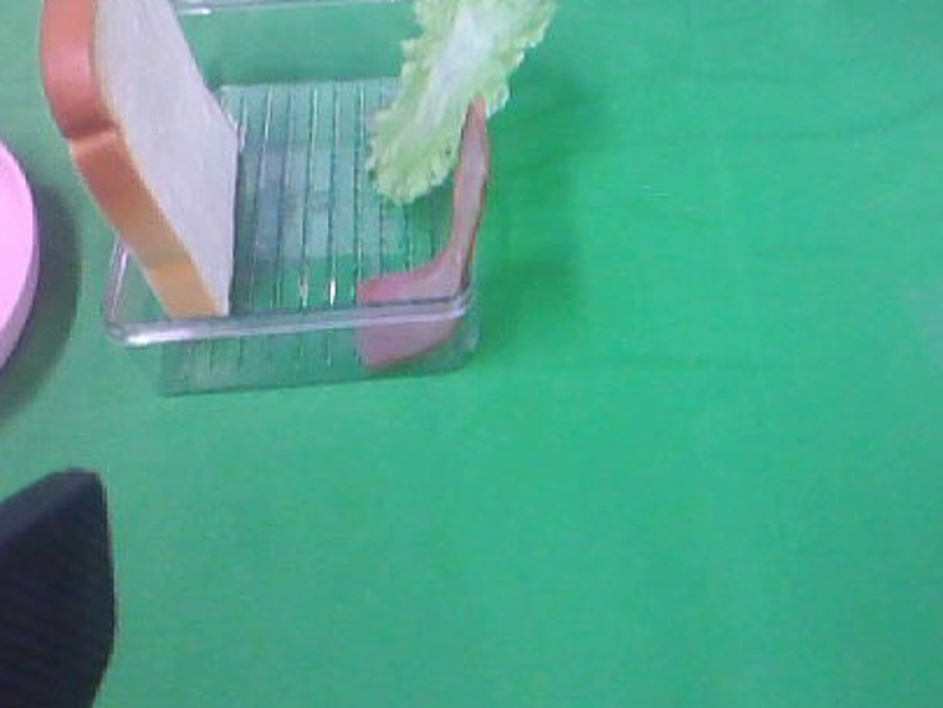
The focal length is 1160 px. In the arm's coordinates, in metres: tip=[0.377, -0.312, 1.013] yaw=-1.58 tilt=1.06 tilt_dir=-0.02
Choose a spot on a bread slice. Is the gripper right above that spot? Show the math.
Bread slice: at (133, 108)
Going straight down, the gripper lands: below the picture
Error right in the picture: about -0.137 m
Error up in the picture: about 0.251 m
Picture right, in the arm's axes = (cos(yaw), sin(yaw)) = (cos(-1.58), sin(-1.58)) = (-0.009, -1.000)
Picture up, in the arm's axes = (-sin(yaw), cos(yaw)) = (1.000, -0.009)
Move = error right * picture right + error up * picture up = -0.137 * (-0.009, -1.000) + 0.251 * (1.000, -0.009) = (0.252, 0.135) m
Goal = tip + move = (0.377, -0.312) + (0.252, 0.135) = (0.629, -0.177) m
Distance to move = sqrt(0.252^2 + 0.135^2) = 0.286 m
Lined up (within 0.02 m)? 0.286 >= 0.02, so no
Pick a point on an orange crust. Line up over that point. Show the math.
Orange crust: at (68, 31)
Going straight down, the gripper lands: below the picture
Error right in the picture: about -0.149 m
Error up in the picture: about 0.249 m
Picture right, in the arm's axes = (cos(yaw), sin(yaw)) = (cos(-1.58), sin(-1.58)) = (-0.009, -1.000)
Picture up, in the arm's axes = (-sin(yaw), cos(yaw)) = (1.000, -0.009)
Move = error right * picture right + error up * picture up = -0.149 * (-0.009, -1.000) + 0.249 * (1.000, -0.009) = (0.250, 0.147) m
Goal = tip + move = (0.377, -0.312) + (0.250, 0.147) = (0.627, -0.165) m
Distance to move = sqrt(0.250^2 + 0.147^2) = 0.290 m
Already lined up (within 0.02 m)? 0.290 >= 0.02, so no
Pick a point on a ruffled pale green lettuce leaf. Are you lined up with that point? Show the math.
Ruffled pale green lettuce leaf: at (487, 10)
Going straight down, the gripper lands: below the picture
Error right in the picture: about -0.017 m
Error up in the picture: about 0.340 m
Picture right, in the arm's axes = (cos(yaw), sin(yaw)) = (cos(-1.58), sin(-1.58)) = (-0.009, -1.000)
Picture up, in the arm's axes = (-sin(yaw), cos(yaw)) = (1.000, -0.009)
Move = error right * picture right + error up * picture up = -0.017 * (-0.009, -1.000) + 0.340 * (1.000, -0.009) = (0.340, 0.014) m
Goal = tip + move = (0.377, -0.312) + (0.340, 0.014) = (0.717, -0.298) m
Distance to move = sqrt(0.340^2 + 0.014^2) = 0.340 m
Lined up (within 0.02 m)? 0.340 >= 0.02, so no
